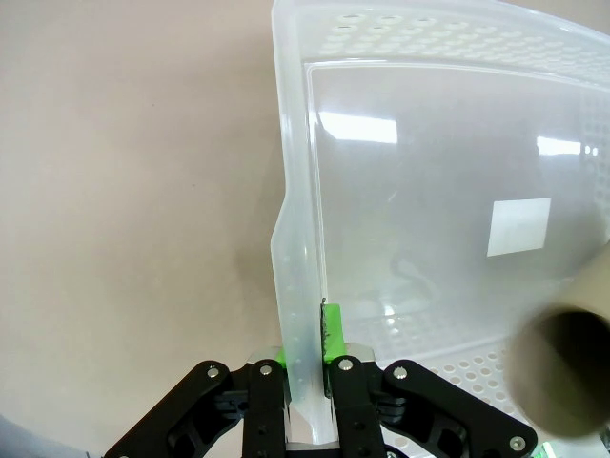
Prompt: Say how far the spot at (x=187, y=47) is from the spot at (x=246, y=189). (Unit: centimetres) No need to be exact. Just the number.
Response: 9

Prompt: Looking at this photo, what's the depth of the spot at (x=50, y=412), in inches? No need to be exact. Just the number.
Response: 11

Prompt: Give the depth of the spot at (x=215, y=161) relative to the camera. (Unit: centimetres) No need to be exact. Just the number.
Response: 18

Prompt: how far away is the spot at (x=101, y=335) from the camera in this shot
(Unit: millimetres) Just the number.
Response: 225

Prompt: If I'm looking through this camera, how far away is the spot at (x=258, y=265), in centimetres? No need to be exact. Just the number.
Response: 21

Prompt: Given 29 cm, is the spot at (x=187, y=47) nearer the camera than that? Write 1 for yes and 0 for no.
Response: 1

